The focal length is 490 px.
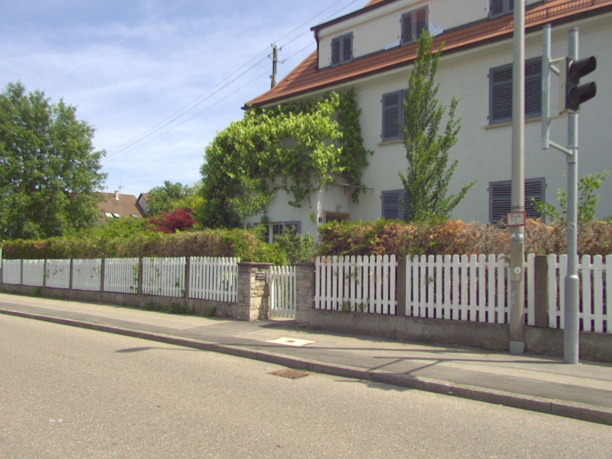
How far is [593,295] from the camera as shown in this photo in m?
6.58

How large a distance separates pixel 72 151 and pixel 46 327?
1216 inches

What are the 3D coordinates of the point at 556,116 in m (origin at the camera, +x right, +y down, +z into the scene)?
(2.78, -1.21, 5.58)

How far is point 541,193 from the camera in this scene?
12590 millimetres

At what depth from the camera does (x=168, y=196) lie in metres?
65.0

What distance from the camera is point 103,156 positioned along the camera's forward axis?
41.5m

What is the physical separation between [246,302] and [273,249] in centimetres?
248

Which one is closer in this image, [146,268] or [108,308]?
[146,268]

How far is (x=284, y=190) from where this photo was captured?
50.3 feet

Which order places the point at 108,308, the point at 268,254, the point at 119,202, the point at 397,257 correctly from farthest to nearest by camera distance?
the point at 119,202 → the point at 108,308 → the point at 268,254 → the point at 397,257

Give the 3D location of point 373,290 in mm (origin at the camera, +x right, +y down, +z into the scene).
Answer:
(1174, 1052, 8581)

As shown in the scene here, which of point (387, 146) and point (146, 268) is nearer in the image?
point (146, 268)

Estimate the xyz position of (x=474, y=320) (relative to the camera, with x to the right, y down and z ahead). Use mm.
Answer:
(2576, 1361, 7551)

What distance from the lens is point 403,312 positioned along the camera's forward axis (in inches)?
322

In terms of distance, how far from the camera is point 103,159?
137ft

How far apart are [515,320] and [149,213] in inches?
2329

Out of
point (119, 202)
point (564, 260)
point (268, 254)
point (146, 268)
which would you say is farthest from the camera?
point (119, 202)

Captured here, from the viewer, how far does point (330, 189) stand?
50.4ft

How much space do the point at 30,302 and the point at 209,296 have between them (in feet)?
31.7

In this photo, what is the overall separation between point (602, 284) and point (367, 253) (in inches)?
147

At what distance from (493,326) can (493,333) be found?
93 mm

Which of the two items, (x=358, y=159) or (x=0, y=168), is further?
(x=0, y=168)

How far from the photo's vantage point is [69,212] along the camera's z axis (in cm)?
3878
